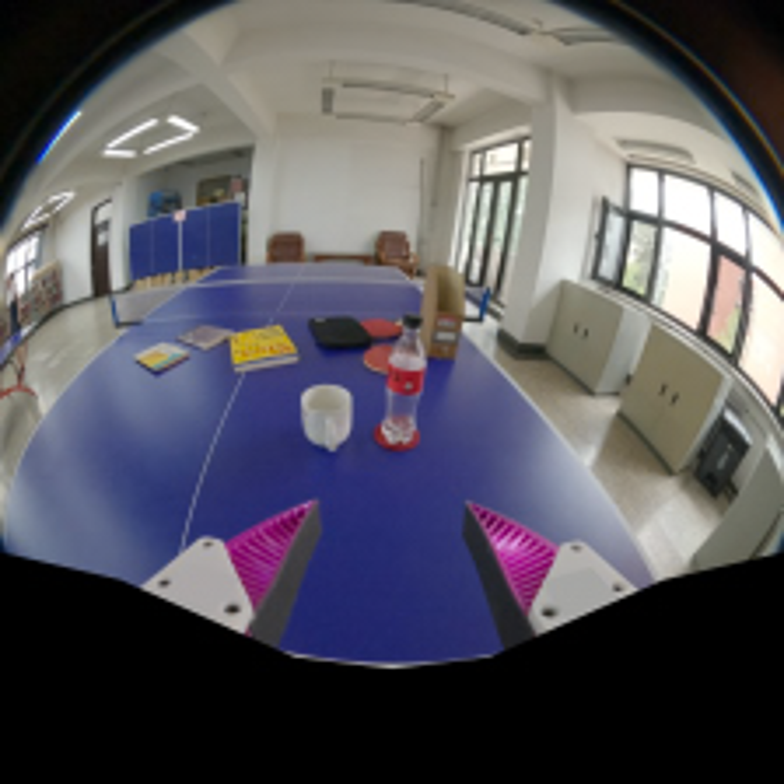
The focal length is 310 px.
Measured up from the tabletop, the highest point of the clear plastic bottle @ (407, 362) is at 230 mm.
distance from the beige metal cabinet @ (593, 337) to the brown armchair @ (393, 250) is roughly 4529 mm
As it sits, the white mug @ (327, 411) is 88 mm tall.
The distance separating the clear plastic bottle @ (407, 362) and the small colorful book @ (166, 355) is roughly 801 mm.
